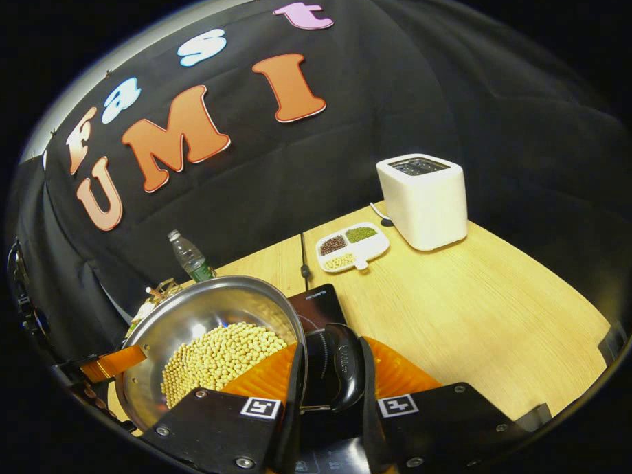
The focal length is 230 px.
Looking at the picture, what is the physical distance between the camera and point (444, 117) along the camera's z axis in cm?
57.1

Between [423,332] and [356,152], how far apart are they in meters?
0.598

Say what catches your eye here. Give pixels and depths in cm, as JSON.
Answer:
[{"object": "pot", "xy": [194, 319], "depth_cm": 24.8}, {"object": "white toaster", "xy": [424, 200], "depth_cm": 28.9}]

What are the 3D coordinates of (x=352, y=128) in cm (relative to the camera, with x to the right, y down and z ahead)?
(10.8, -38.3, 59.5)

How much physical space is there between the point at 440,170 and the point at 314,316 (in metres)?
0.298

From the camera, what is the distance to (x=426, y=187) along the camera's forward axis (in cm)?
27.5

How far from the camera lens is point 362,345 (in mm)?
115

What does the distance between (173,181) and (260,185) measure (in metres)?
0.300

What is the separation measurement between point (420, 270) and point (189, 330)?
0.369 m

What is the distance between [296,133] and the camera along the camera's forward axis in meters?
0.585

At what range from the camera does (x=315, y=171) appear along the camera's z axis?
0.647 m

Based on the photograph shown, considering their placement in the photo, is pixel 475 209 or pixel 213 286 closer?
pixel 213 286

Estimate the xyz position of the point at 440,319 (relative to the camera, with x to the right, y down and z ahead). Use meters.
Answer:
(0.158, 0.119, 0.228)

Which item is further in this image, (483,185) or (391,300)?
(483,185)

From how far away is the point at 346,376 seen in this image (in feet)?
0.300

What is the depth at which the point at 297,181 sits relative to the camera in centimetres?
65.4

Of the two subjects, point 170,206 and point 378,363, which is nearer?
point 378,363

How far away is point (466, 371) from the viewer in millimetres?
148
